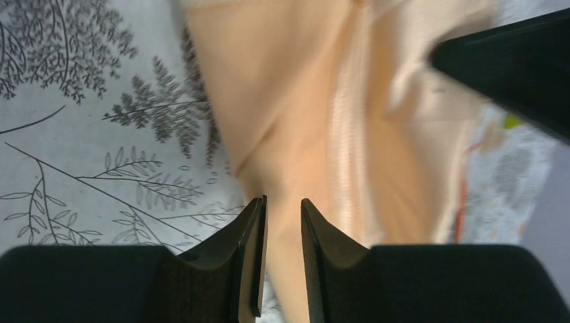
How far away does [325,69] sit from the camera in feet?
0.525

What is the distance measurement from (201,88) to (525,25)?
15.0 cm

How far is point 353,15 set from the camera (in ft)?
0.501

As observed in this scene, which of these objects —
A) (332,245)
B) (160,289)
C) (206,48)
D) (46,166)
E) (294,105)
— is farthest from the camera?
(294,105)

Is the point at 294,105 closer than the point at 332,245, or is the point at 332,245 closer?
the point at 332,245

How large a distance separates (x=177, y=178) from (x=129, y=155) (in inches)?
0.97

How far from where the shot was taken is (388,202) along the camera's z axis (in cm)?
19.4

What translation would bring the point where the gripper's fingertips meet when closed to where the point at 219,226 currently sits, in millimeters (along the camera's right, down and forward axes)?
(-36, 17, 16)

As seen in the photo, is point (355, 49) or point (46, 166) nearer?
point (46, 166)

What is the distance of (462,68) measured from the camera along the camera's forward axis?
140mm

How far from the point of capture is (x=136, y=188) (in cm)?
13.3

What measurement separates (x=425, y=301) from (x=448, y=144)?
0.159 m

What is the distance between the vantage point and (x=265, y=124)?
0.153 m

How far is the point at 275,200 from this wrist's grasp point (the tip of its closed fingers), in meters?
0.021

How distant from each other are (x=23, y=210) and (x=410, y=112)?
0.187 meters

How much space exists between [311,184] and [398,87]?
7.5 centimetres

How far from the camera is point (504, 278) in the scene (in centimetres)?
3.2

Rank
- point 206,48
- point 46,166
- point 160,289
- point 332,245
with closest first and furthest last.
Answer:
1. point 160,289
2. point 332,245
3. point 46,166
4. point 206,48

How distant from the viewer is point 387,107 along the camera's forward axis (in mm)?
167

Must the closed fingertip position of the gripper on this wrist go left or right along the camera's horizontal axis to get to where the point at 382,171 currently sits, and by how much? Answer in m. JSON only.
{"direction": "right", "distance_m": 0.064}

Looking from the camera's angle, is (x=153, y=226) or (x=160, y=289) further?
(x=153, y=226)

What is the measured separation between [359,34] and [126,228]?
155 millimetres

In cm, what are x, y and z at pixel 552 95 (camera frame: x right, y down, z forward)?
(12.0, -3.1, 12.9)

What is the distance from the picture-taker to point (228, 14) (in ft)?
0.435

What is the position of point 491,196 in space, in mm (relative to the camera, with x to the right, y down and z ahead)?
(308, 48, 429)

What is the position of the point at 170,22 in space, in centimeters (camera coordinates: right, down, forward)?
(-5.0, -6.1, 12.3)

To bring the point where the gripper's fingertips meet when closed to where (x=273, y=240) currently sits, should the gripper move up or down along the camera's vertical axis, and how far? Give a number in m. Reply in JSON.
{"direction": "down", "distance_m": 0.028}
